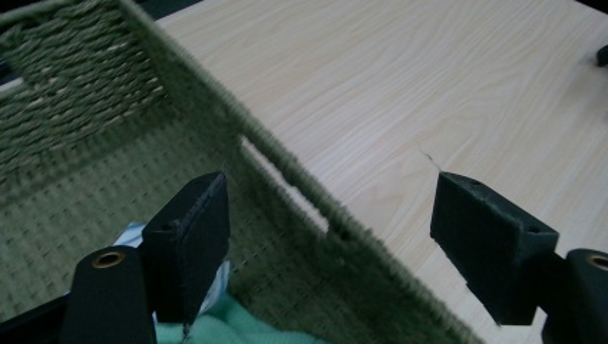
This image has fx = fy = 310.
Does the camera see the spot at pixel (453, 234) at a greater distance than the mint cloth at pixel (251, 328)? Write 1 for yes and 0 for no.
0
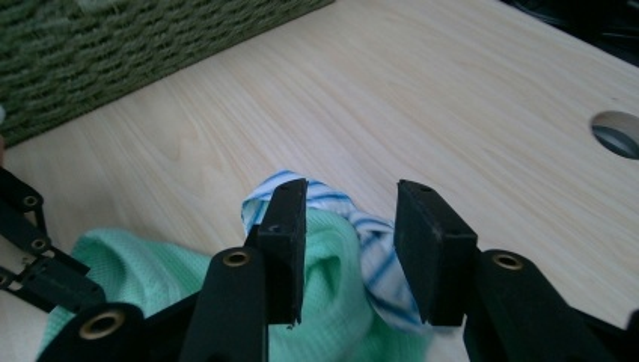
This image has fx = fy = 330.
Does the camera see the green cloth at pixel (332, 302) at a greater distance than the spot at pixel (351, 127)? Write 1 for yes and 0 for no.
0
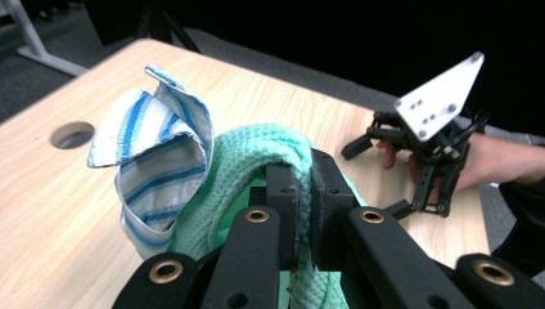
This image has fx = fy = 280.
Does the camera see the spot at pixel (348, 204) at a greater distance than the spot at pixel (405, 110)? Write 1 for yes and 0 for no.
0
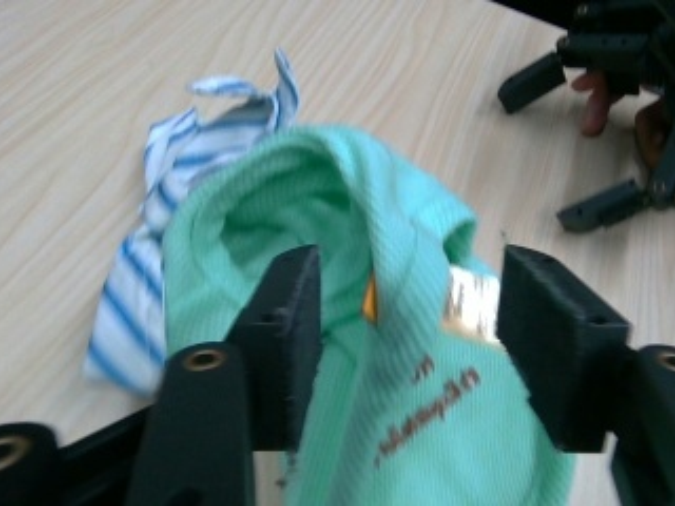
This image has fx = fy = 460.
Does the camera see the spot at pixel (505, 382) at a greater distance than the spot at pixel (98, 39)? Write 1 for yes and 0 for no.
0
